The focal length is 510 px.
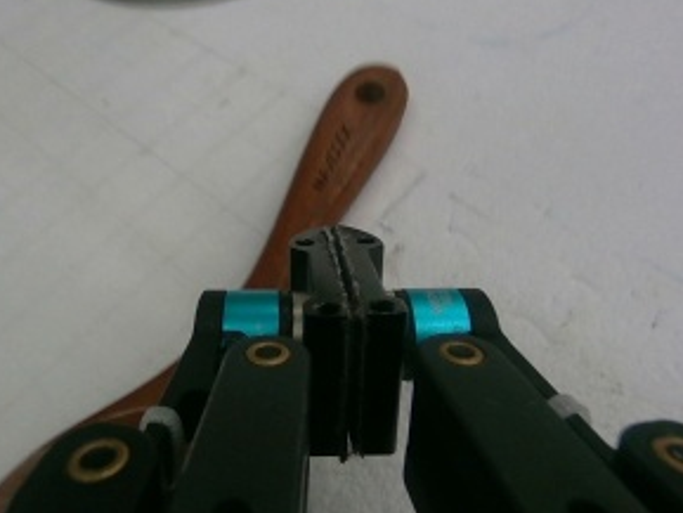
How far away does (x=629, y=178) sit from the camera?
159mm

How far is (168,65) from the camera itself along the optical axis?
7.38 inches

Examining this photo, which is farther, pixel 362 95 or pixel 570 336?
pixel 362 95

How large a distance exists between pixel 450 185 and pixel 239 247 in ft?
0.21

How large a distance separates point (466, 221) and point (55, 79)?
0.16 m

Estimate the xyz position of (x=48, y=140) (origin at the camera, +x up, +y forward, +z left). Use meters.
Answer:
(0.041, 0.167, 0.102)

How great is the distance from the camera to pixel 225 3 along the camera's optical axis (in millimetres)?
206

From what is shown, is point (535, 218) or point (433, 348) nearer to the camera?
point (433, 348)

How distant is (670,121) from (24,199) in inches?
8.06

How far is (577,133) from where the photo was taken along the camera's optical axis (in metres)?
0.17

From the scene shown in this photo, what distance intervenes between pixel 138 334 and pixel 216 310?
6.2 centimetres

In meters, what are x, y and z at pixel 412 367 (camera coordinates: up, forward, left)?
(-0.016, 0.077, -0.010)

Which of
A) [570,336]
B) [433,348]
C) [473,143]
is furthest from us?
[473,143]

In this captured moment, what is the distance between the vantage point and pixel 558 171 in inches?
6.32

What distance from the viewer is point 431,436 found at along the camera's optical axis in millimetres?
69

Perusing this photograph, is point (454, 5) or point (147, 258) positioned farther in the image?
point (454, 5)

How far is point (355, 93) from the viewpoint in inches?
6.64

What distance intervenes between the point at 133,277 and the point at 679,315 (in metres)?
0.14

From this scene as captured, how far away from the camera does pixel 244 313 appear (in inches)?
3.34

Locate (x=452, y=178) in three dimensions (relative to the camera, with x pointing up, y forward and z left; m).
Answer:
(0.023, 0.159, -0.033)

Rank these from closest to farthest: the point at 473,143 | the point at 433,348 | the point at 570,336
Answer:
the point at 433,348
the point at 570,336
the point at 473,143

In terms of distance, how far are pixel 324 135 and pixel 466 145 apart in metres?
0.04

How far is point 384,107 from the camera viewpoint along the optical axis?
16.5cm
